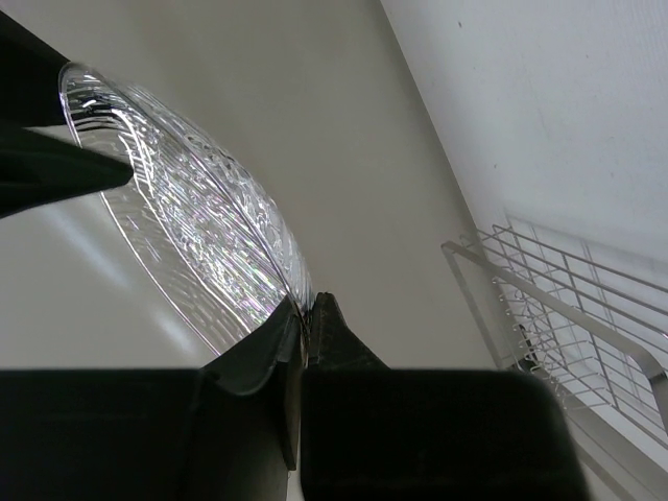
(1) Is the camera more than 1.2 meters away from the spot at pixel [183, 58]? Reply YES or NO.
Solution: NO.
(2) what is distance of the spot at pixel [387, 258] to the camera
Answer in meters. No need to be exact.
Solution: ~0.83 meters.
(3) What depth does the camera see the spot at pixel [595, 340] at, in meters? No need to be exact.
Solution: ~0.58 meters.
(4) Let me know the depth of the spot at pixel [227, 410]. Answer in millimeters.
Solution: ~45 millimeters.
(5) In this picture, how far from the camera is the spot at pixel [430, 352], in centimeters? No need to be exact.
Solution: ~90 centimeters.
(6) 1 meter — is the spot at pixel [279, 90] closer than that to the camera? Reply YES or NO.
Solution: YES.
